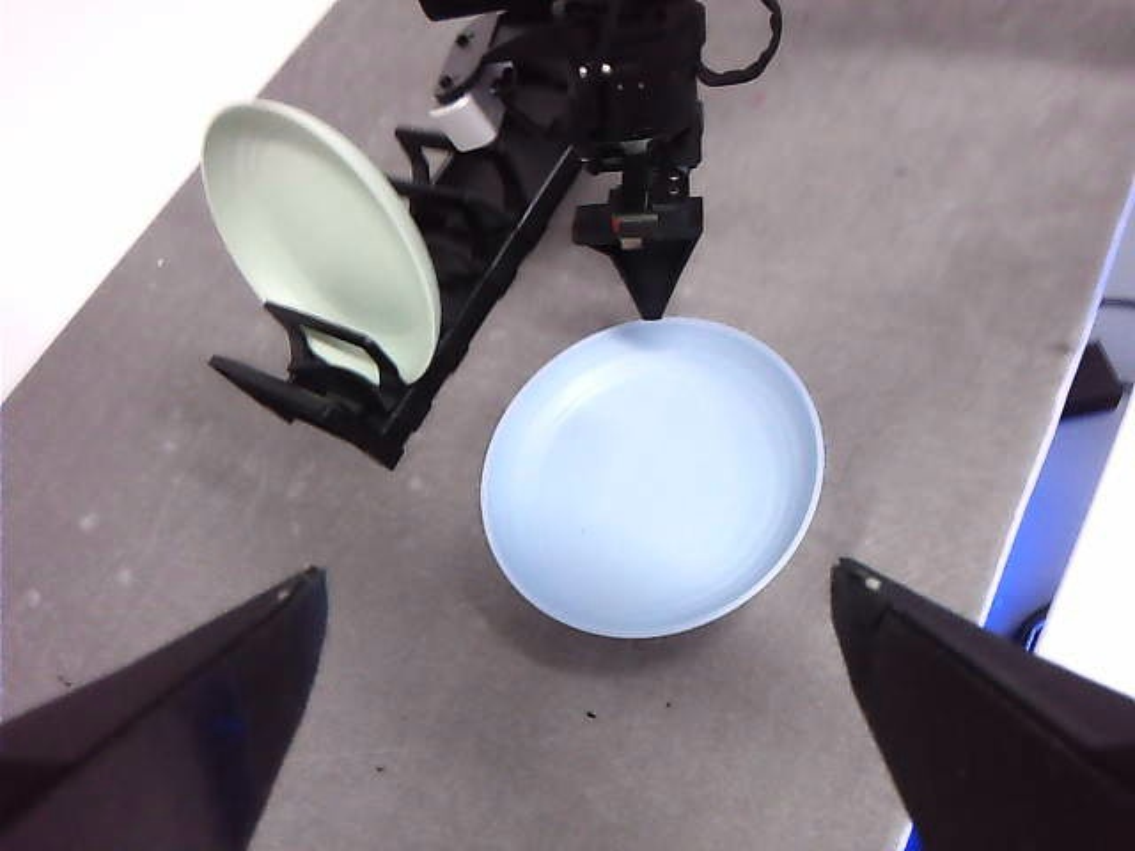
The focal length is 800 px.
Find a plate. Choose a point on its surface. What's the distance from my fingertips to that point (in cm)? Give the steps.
Where the fingertips would meet: pixel (580, 589), depth ~ 13.3 cm
Plate: pixel (651, 477), depth ~ 47.7 cm
Forward = object depth - fingertip depth = 47.7 - 13.3 = 34.4 cm
Right of the fingertips ~ 4.2 cm
Down from the fingertips ~ 0.4 cm
Straight-line distance = sqrt(forward**2 + right**2 + down**2) = sqrt(34.4**2 + 4.2**2 + 0.4**2) = 34.7 cm
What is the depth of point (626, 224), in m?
0.438
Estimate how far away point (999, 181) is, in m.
0.495
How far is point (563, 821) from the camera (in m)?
0.406
